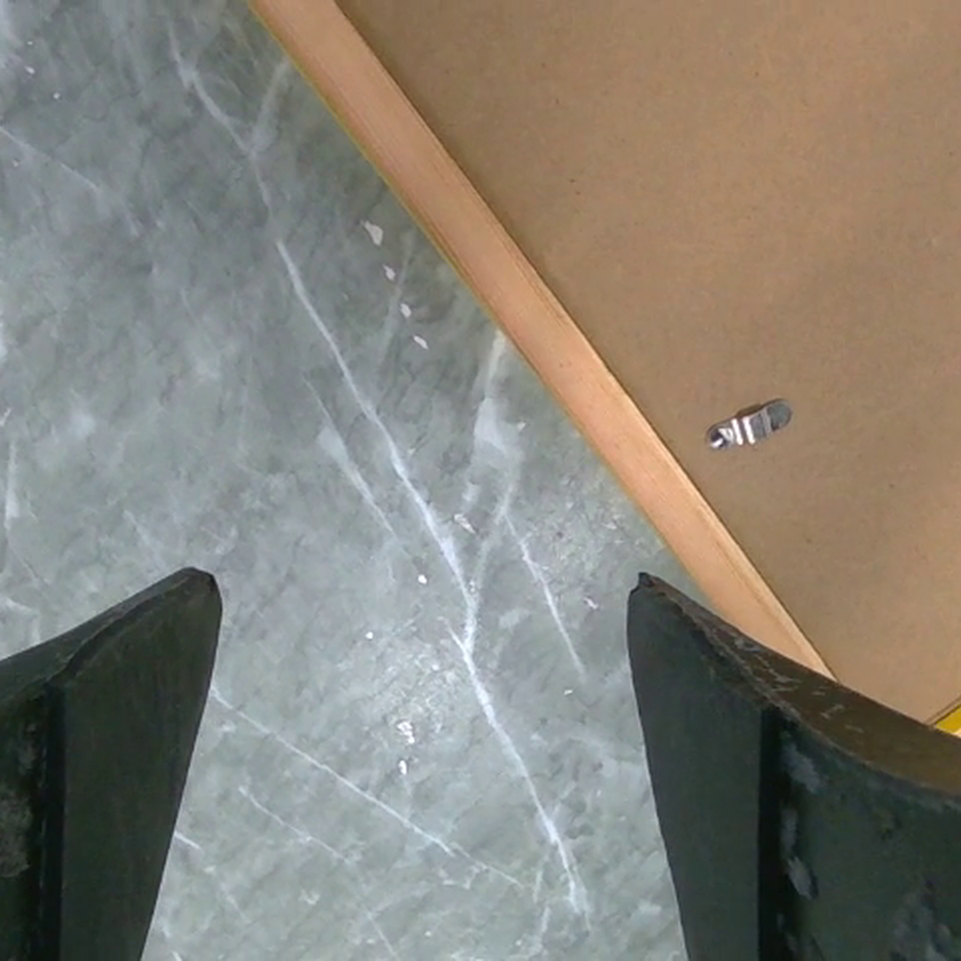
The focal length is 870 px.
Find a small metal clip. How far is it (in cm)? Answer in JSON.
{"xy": [741, 431], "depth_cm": 23.1}
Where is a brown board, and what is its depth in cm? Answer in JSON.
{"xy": [925, 215], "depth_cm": 21.9}
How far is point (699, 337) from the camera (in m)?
0.224
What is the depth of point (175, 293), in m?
0.221
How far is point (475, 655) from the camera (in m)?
0.256
